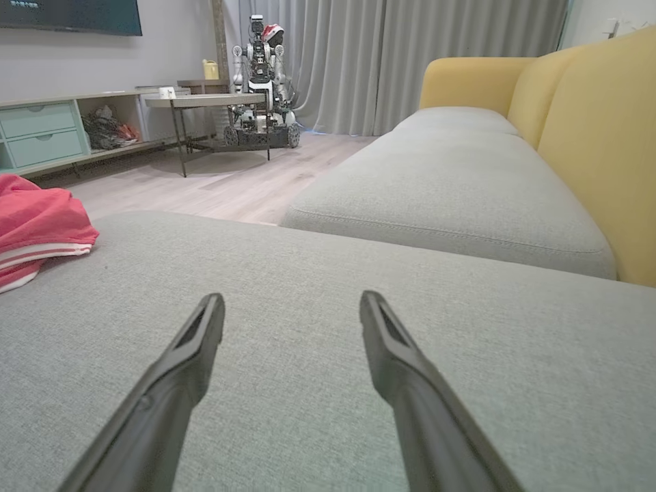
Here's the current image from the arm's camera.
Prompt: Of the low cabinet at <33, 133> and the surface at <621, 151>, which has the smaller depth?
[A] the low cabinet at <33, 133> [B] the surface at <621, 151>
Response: [B]

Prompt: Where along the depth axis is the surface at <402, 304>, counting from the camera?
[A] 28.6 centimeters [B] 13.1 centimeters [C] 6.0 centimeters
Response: [A]

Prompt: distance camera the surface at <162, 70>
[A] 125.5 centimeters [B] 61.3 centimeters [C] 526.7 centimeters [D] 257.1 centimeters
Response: [D]

